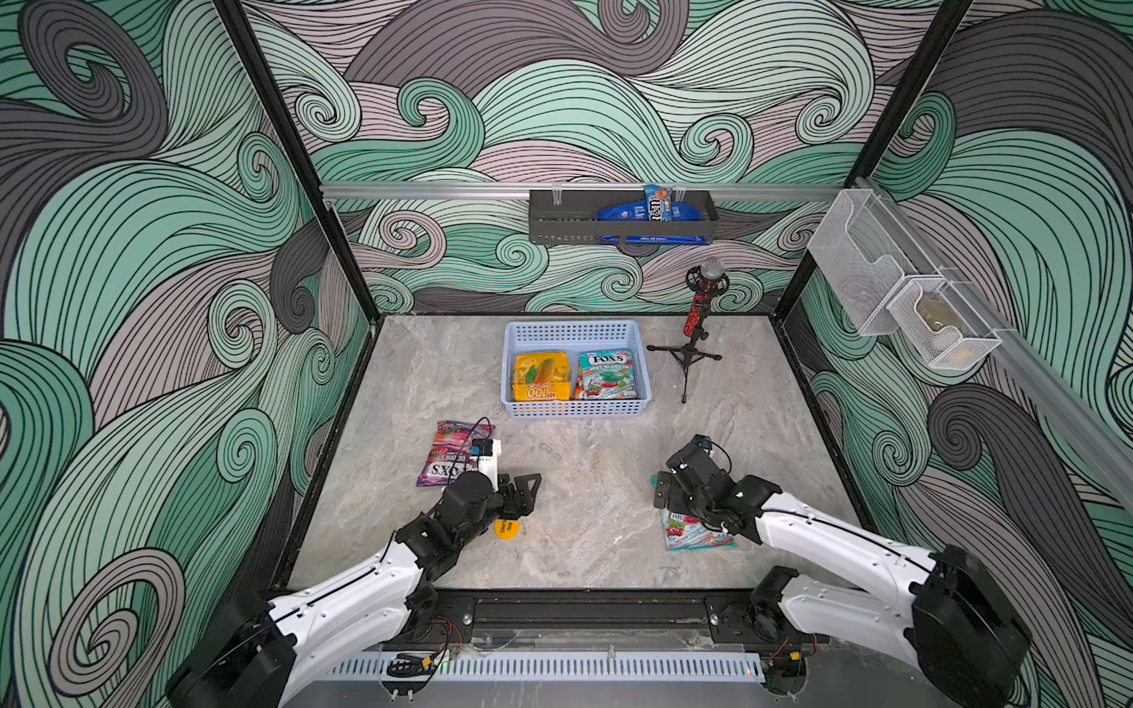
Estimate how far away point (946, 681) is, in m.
0.428
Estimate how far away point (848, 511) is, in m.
0.882
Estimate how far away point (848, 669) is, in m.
0.707
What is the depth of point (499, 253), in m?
1.135
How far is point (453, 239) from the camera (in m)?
1.095
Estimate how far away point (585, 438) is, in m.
0.985
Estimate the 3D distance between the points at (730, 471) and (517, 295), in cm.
73.9
